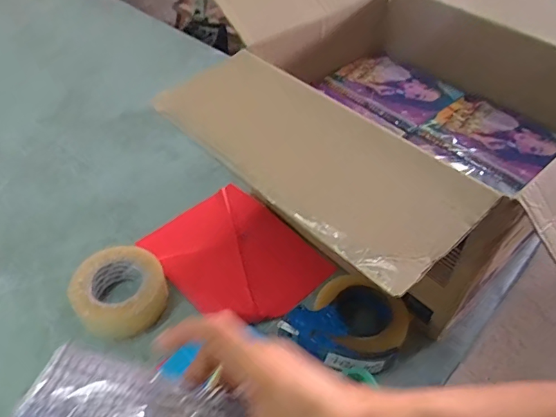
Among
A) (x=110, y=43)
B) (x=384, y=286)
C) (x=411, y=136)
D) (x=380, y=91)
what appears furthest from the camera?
(x=110, y=43)

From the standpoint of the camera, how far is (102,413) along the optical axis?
289 millimetres

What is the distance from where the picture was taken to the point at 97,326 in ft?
2.24

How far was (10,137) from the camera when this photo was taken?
1042mm

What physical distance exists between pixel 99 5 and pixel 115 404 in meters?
1.54

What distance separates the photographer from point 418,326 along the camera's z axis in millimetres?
686

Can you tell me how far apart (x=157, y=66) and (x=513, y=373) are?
1595 mm

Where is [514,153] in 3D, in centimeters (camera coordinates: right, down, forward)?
(37.4, -8.6, 74.6)

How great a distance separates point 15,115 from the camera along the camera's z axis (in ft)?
3.64

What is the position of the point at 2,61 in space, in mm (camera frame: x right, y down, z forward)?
(-730, -390, 1260)

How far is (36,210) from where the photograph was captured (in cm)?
89.0

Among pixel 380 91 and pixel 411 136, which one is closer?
pixel 411 136

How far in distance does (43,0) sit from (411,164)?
1.47 metres

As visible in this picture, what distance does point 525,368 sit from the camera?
1.77 meters

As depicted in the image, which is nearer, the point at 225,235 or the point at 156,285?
the point at 156,285

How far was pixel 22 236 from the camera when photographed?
33.31 inches

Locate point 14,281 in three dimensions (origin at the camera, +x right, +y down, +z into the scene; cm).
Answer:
(-42.8, 11.9, 77.4)

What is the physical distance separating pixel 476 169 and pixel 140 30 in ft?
3.59

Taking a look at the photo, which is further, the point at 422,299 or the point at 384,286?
the point at 422,299

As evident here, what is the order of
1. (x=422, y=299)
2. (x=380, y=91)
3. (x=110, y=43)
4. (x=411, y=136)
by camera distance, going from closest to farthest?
1. (x=422, y=299)
2. (x=411, y=136)
3. (x=380, y=91)
4. (x=110, y=43)

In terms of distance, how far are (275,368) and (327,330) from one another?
354 mm

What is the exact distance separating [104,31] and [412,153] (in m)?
1.19

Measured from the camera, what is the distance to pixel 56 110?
3.691 ft
